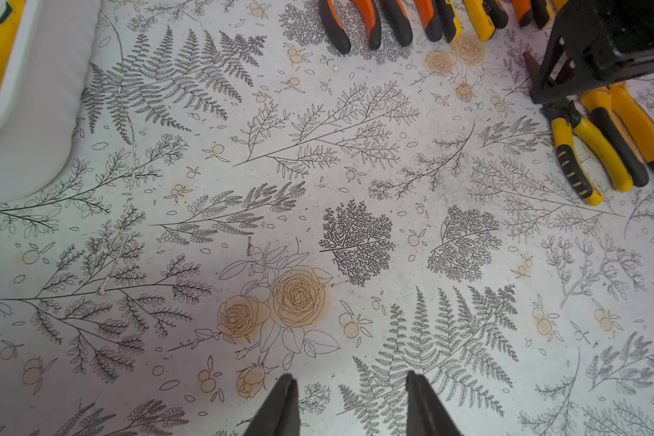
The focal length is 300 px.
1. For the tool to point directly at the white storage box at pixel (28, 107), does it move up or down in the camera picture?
Up
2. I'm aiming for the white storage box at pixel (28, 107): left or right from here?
Left
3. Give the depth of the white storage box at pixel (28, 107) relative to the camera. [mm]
Around 176 millimetres
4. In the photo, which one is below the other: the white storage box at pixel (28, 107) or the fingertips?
The fingertips
